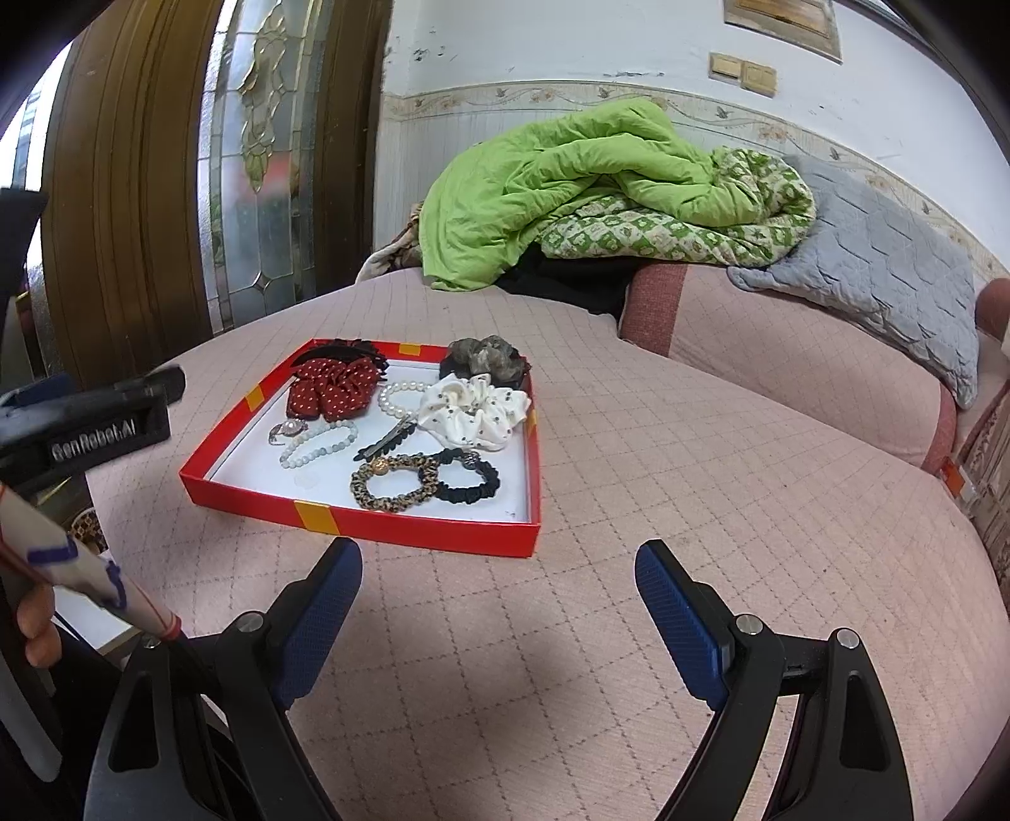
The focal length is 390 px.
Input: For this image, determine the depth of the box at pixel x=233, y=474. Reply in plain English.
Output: The box at pixel x=233, y=474 appears at a camera distance of 0.263m.
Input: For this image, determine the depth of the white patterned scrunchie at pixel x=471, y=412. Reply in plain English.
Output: The white patterned scrunchie at pixel x=471, y=412 appears at a camera distance of 0.339m.
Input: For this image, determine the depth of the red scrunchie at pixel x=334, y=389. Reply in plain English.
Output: The red scrunchie at pixel x=334, y=389 appears at a camera distance of 0.331m.
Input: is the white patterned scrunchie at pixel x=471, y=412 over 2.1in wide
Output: yes
